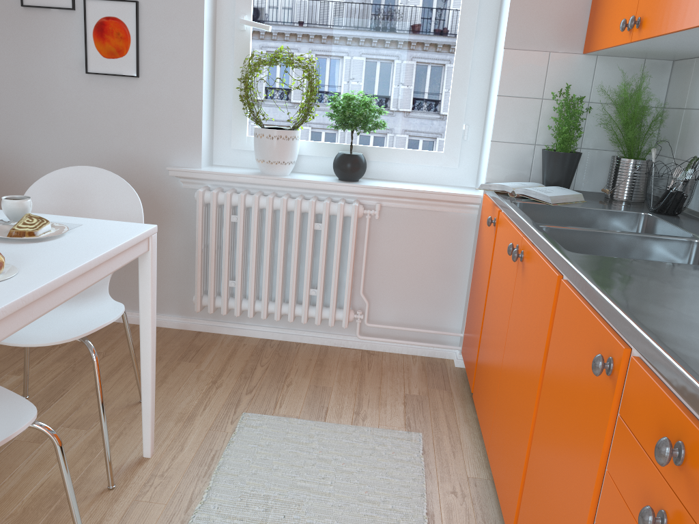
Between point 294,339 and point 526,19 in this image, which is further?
point 294,339

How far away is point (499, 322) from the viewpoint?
2.02m

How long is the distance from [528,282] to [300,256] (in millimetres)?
1341

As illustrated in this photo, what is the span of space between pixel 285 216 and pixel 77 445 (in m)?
1.24

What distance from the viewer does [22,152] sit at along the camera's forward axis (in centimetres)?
288

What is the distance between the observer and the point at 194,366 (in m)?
2.62

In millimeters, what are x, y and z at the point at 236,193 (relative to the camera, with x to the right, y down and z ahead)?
(-432, -282, 2755)

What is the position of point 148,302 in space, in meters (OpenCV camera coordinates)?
(-0.55, 0.14, 1.82)

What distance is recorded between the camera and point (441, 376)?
8.87ft

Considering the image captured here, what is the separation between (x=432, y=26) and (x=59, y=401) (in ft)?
7.21

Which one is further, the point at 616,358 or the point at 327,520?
the point at 327,520

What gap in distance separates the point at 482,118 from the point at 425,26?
19.3 inches

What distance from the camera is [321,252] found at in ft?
8.89

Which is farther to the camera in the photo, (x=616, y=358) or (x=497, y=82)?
(x=497, y=82)

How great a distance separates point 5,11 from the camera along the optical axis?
2.72 meters

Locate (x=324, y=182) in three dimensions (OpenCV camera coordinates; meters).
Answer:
(-0.03, -0.32, 2.70)

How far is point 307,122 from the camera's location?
2.87 meters

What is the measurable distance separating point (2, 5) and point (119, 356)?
166 centimetres

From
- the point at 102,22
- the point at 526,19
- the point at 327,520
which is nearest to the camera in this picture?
the point at 327,520

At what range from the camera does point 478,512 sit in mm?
1821

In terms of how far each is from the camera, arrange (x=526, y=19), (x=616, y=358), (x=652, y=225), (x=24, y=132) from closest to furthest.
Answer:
(x=616, y=358), (x=652, y=225), (x=526, y=19), (x=24, y=132)

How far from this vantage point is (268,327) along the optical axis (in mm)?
2967

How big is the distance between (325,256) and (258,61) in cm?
92
